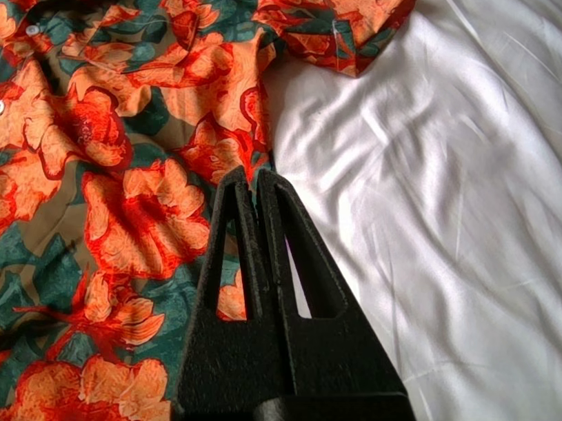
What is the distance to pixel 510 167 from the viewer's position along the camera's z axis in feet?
1.183

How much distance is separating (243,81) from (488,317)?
0.246 m

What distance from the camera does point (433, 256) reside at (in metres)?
0.313

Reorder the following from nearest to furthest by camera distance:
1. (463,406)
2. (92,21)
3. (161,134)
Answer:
(463,406) → (161,134) → (92,21)

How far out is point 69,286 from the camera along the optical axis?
280 mm

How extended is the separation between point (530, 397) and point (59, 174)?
340 mm

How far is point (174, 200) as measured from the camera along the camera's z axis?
315 mm

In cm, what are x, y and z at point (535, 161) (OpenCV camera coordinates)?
(19.4, -3.8, 36.6)

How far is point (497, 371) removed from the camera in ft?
0.917

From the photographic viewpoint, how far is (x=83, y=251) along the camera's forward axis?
11.46 inches

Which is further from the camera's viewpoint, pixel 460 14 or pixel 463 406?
pixel 460 14

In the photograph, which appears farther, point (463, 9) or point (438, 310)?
point (463, 9)

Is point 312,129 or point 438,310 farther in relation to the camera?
point 312,129

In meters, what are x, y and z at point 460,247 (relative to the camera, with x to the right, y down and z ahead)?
(0.120, 0.025, 0.320)

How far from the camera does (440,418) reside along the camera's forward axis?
263mm

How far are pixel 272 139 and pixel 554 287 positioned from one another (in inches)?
8.61

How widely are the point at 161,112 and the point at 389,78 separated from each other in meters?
0.203

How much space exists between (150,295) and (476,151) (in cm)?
27.1

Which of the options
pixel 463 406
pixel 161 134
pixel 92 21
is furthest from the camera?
pixel 92 21

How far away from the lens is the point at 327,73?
393 mm

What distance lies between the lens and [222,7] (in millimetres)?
432

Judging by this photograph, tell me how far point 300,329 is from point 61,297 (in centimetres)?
24.9

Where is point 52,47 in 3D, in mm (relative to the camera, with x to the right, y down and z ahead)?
(-213, -152, 381)
